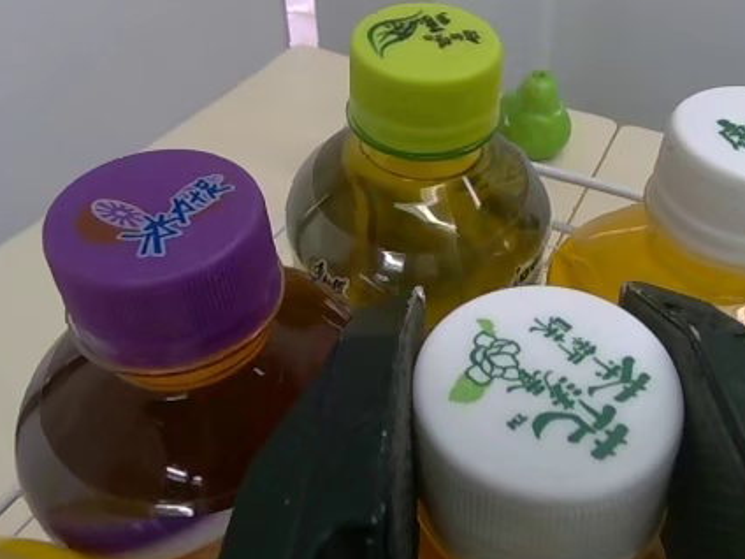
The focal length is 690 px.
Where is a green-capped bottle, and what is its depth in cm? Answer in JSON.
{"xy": [422, 81], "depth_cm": 12.7}
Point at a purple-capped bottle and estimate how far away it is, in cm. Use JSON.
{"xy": [164, 239], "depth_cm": 9.4}
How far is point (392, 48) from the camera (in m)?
0.13
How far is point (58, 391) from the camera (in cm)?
11.5
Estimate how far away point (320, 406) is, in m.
0.07
